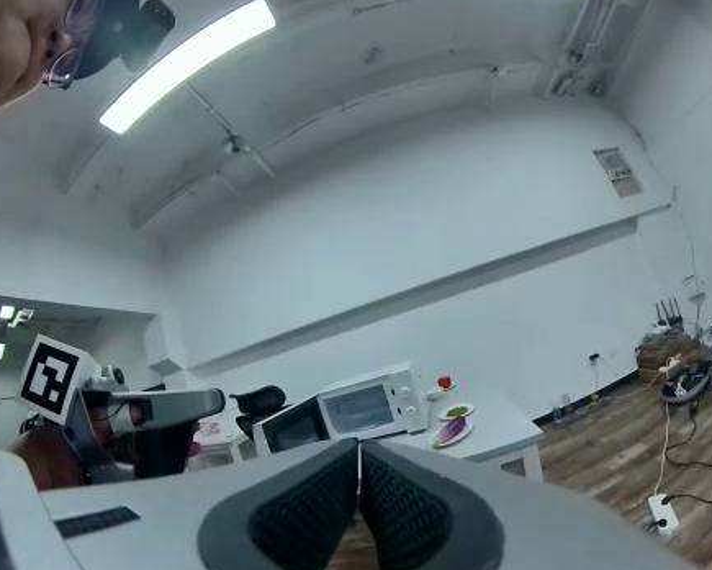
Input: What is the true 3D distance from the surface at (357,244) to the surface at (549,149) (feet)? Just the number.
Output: 6.8
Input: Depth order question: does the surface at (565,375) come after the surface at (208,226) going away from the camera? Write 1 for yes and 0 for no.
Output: 0
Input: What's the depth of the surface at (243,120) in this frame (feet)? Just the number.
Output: 6.4
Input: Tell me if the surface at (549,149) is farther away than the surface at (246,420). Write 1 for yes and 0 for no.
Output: 1
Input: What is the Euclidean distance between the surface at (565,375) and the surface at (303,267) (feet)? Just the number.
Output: 8.2
